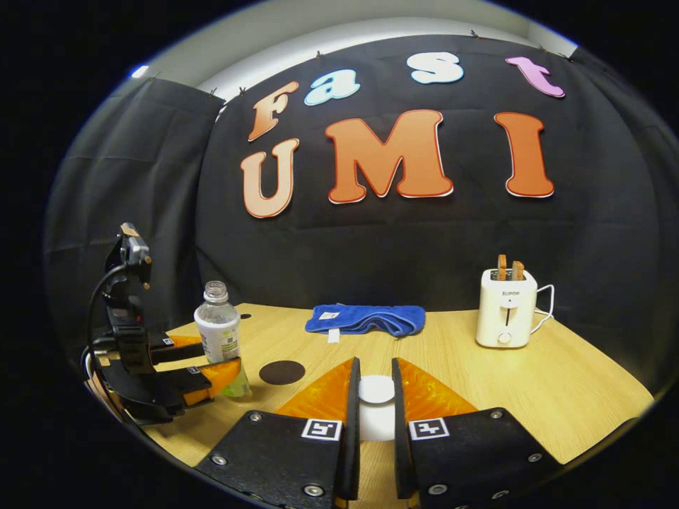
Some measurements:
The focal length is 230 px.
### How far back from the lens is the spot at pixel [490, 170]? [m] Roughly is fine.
0.47

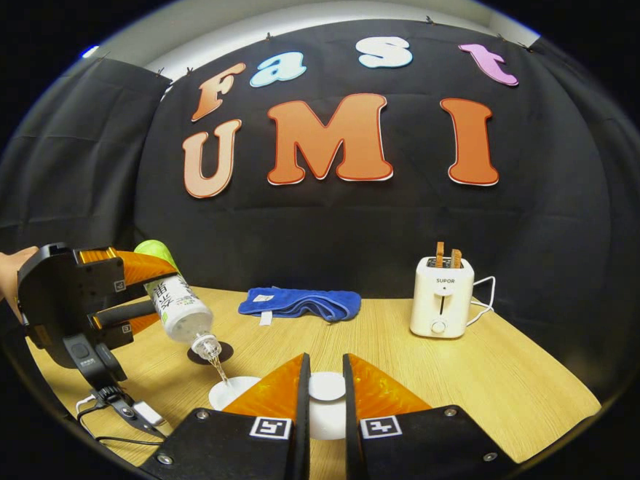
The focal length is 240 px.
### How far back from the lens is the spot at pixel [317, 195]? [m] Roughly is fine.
0.67

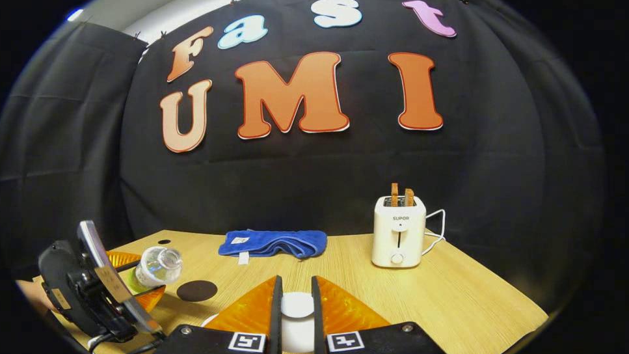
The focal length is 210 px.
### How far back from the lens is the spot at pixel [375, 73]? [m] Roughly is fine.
0.57

